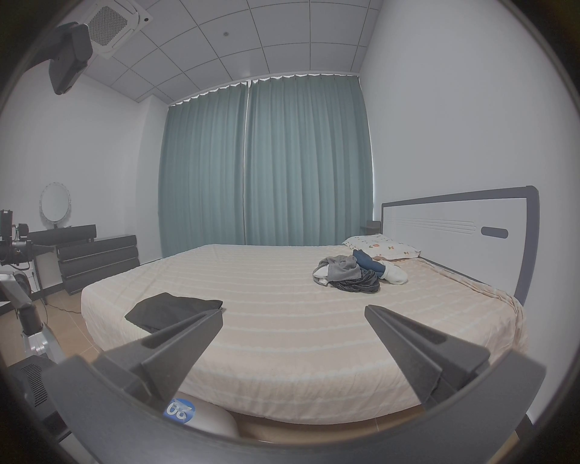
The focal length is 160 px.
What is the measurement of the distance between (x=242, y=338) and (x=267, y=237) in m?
1.72

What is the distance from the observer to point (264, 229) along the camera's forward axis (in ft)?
6.76

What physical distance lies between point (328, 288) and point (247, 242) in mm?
1617

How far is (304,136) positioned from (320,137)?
0.678 ft

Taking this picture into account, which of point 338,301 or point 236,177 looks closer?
point 338,301

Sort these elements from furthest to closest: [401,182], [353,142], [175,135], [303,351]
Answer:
[175,135], [353,142], [401,182], [303,351]

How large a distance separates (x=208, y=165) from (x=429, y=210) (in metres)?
2.58

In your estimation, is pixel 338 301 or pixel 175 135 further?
pixel 175 135

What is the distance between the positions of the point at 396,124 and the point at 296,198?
138.9cm

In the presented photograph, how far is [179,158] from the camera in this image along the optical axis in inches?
81.28

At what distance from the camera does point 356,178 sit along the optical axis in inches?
73.70

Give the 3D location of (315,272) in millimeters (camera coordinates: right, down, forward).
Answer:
(130, 201, 777)

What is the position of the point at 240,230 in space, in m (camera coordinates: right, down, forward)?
(-0.670, -0.024, 2.094)

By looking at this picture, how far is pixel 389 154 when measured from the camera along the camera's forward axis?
4.402 ft

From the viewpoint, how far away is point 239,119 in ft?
6.26

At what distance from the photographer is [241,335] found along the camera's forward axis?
380mm

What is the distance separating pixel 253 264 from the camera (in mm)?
1065

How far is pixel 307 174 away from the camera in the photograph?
6.307ft

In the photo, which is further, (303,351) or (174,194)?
(174,194)

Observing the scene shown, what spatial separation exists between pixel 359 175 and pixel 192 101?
3.02 meters

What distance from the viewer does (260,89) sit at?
1820 millimetres

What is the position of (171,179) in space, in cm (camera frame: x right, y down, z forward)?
(-194.0, -86.4, 211.6)

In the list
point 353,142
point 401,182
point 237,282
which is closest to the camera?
point 237,282
